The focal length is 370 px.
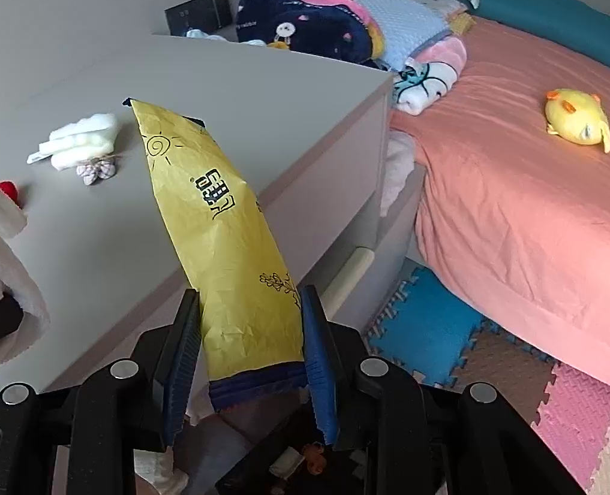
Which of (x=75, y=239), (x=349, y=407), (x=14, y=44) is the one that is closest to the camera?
(x=349, y=407)

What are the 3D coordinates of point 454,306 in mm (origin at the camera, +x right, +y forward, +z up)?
(444, 1022, -180)

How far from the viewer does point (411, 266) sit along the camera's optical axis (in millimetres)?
1109

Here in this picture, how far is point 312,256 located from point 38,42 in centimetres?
55.1

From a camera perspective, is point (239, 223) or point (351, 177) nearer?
point (239, 223)

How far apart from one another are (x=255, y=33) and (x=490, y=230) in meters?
0.658

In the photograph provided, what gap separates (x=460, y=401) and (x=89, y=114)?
1.559 ft

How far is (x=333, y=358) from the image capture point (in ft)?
0.286

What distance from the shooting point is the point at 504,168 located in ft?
2.303

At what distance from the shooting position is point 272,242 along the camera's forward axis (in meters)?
0.121

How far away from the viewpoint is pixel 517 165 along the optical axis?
700mm

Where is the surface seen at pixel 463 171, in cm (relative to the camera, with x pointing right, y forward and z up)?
(34.9, 73.6, 15.5)

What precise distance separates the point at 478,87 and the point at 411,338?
2.411 feet

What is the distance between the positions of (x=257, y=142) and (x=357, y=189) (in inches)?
6.89

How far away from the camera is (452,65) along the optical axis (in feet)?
2.935

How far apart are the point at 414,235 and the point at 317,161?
0.671 meters

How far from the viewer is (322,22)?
1.938 feet

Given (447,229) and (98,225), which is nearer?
(98,225)

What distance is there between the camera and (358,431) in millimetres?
71

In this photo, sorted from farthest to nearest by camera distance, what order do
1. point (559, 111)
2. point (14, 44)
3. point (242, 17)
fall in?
point (559, 111) → point (242, 17) → point (14, 44)

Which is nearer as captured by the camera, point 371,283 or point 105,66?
point 105,66

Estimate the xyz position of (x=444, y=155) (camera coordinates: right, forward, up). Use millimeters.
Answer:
(312, 751, 192)

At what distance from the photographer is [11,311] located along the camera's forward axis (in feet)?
0.376
